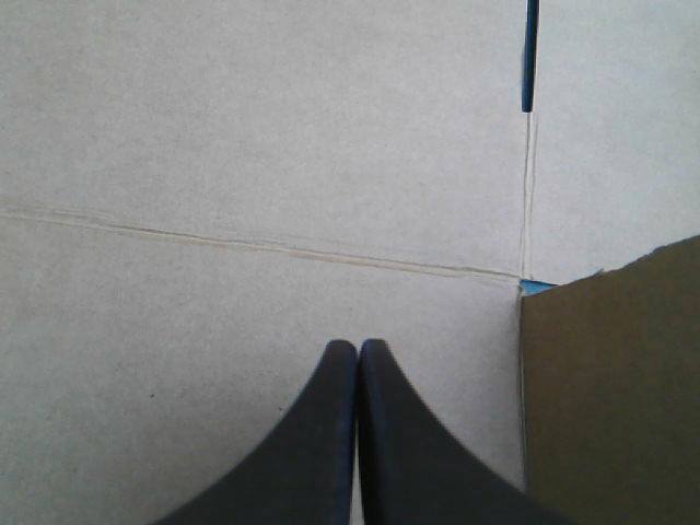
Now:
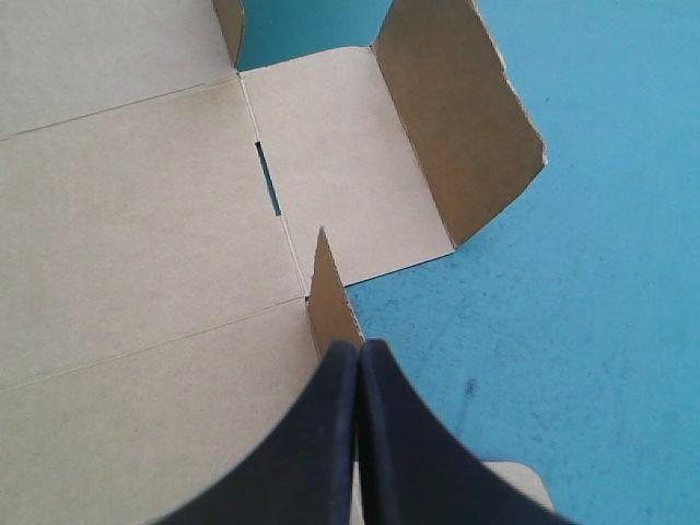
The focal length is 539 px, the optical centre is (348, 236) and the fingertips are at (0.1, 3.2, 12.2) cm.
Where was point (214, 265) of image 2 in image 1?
[385, 149]
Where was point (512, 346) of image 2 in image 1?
out of view
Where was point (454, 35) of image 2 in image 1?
out of view
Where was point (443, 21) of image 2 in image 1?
out of view
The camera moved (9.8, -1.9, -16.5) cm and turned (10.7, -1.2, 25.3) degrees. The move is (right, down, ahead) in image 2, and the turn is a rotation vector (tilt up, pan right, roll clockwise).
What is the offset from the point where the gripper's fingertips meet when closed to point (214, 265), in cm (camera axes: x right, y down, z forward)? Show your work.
In image 1: (385, 149)
Lens distortion: small
Corrected for the turn = (385, 149) rotated by (-10.7, 1.2, -25.3) degrees = (377, 237)
Parallax in x = 377 - 214 = 163 px
Pixels from centre = 377 - 348 = 29 px
Depth = (focal length · move right - pixels from centre · move ahead) / parallax = (539 · 9.8 - 29 · (-16.5)) / 163 = (5282.2 - (-478.5)) / 163 = 5760.7 / 163 = 35.3 cm
Right of the camera = (x - centre x) · depth / focal length = (214 - 348) · 35.3 / 539 = -8.8 cm
Down from the camera = (y - centre y) · depth / focal length = (265 - 236) · 35.3 / 539 = 1.9 cm
From the fingertips = (right, down, depth) - fingertips = (-8.8, 1.9, 35.3) - (0.1, 3.2, 12.2) = (-8.9, -1.3, 23.1) cm
Is that point where the fingertips would close? no
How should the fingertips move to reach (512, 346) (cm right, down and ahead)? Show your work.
In image 1: out of view, so can't triangulate
Depth by eye ≈ 33.2 cm
Right of the camera = (x - centre x) · depth / focal length = (512 - 348) · 33.2 / 539 = 10.1 cm
Down from the camera = (y - centre y) · depth / focal length = (346 - 236) · 33.2 / 539 = 6.8 cm
From the fingertips = (right, down, depth) - fingertips = (10.1, 6.8, 33.2) - (0.1, 3.2, 12.2) = (10.0, 3.6, 21.0) cm
Is that point where the fingertips would close? no
